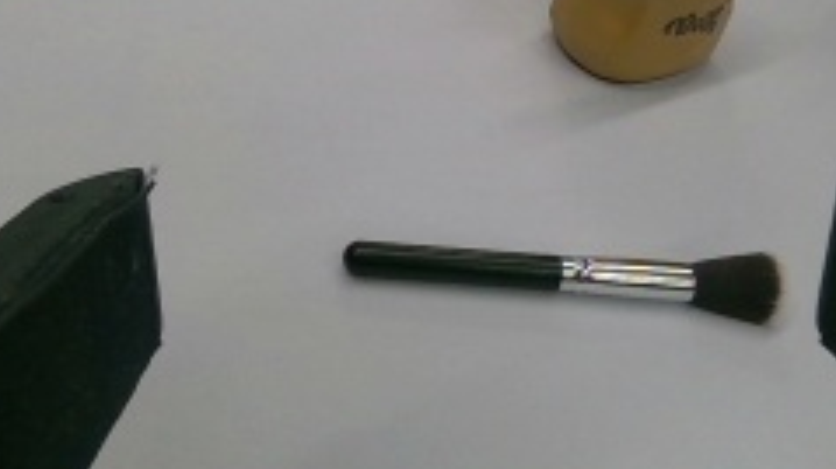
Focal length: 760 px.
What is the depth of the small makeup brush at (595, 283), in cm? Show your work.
Real size ≈ 13.4 cm
Endpoints: (378, 277), (777, 289)
Apparent size = √((777 − 378)² + (289 − 277)²) = 399 px
Distance from the camera = focal length × real size ÷ apparent size = 760 × 13.4 ÷ 399 = 25.5 cm
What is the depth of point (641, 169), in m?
0.315
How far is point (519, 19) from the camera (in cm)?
40.3
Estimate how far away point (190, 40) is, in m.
0.369
